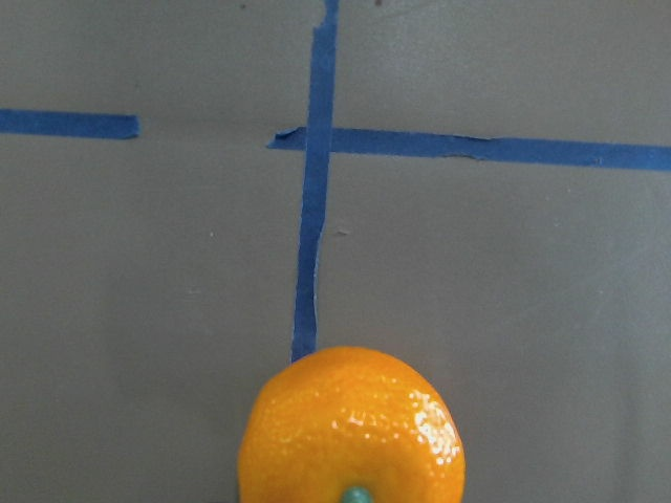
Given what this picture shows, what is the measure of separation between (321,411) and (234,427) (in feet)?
0.22

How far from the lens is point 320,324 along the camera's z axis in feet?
0.64

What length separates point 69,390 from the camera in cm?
19.3

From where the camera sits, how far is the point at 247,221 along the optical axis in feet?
0.64

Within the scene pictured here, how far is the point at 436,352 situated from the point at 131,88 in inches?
6.39

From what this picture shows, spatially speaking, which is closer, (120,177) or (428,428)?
(428,428)

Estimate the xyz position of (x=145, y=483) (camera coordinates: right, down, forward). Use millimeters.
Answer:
(-76, 93, 192)

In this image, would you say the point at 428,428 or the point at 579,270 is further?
the point at 579,270

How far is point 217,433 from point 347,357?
7.2 centimetres

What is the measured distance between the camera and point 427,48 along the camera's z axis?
19.7 cm

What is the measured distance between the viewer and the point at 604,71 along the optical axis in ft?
0.65

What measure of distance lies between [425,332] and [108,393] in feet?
0.42

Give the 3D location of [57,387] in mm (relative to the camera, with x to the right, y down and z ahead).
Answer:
(-112, 55, 193)

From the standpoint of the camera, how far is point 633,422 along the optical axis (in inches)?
7.63

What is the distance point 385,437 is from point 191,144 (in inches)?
5.25

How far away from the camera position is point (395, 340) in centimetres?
19.4

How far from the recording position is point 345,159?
0.641 feet

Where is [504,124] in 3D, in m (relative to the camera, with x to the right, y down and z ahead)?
(0.068, -0.051, 0.196)

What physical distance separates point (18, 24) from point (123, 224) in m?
0.09

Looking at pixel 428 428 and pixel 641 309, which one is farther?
pixel 641 309

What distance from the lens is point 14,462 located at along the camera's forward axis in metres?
0.19
